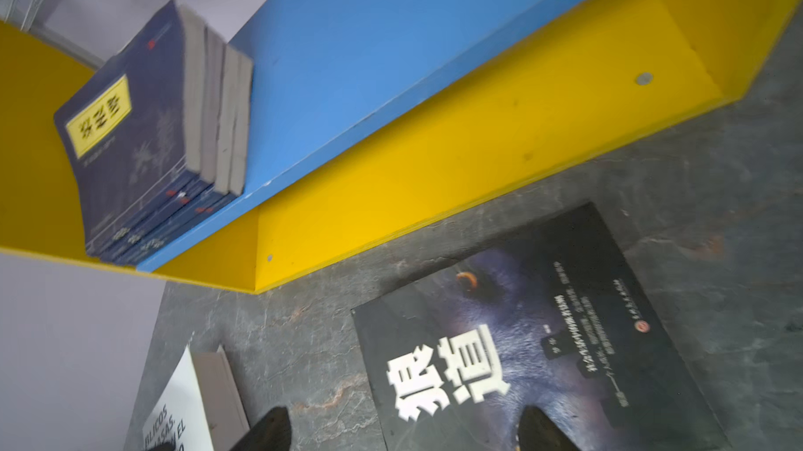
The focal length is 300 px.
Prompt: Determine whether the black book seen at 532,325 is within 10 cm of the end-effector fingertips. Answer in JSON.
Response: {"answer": false}

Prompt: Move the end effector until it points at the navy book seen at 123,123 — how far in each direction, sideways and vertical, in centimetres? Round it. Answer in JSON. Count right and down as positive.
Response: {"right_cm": -23, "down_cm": -7}

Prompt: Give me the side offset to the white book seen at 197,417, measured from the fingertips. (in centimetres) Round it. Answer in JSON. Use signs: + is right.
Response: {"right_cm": -24}

